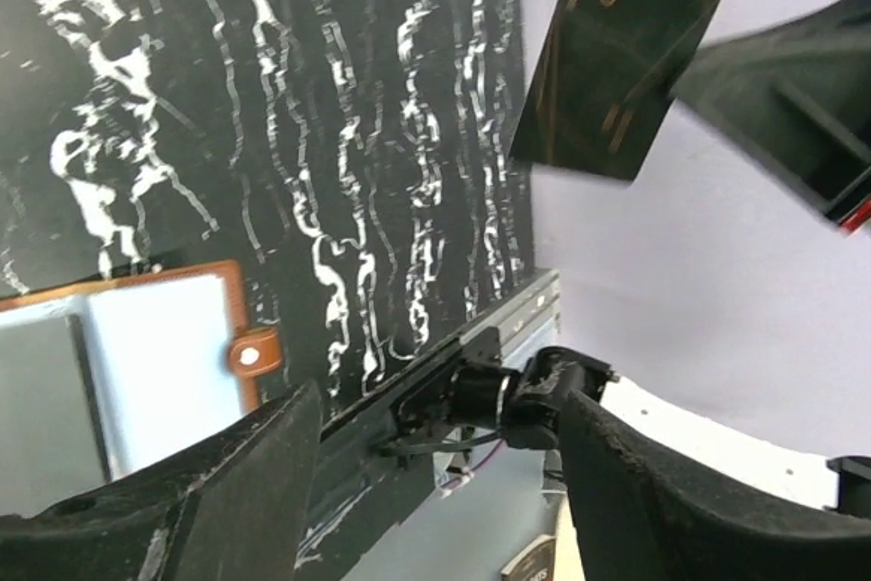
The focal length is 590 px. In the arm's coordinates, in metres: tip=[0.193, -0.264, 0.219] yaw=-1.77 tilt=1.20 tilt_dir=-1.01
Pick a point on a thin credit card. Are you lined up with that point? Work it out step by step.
Thin credit card: at (631, 18)
Where the gripper would land if lowered vertically: (34, 327)
Offset right in the image: about 0.076 m
Offset up in the image: about 0.107 m
Image right, in the arm's axes = (cos(yaw), sin(yaw)) = (cos(-1.77), sin(-1.77)) = (-0.198, -0.980)
Image up, in the arm's axes = (-sin(yaw), cos(yaw)) = (0.980, -0.198)
Move = offset right * image right + offset up * image up = 0.076 * (-0.198, -0.980) + 0.107 * (0.980, -0.198) = (0.090, -0.096) m
Target = tip + move = (0.193, -0.264) + (0.090, -0.096) = (0.283, -0.360) m
Length of the move = sqrt(0.090^2 + (-0.096)^2) = 0.132 m
Lined up (within 0.02 m)? 0.132 >= 0.02, so no
